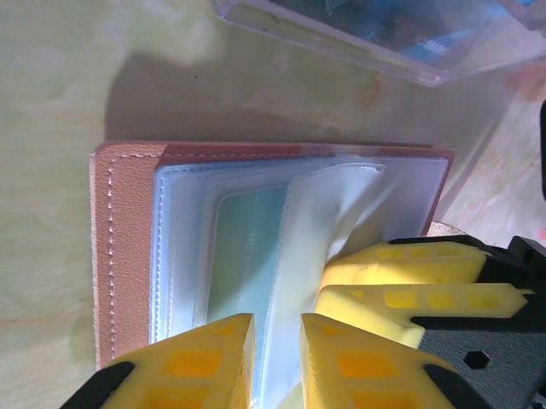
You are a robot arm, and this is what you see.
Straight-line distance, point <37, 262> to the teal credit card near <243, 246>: 5 cm.
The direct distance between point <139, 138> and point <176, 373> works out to 5 cm.
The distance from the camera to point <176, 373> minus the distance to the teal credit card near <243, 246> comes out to -4 cm.
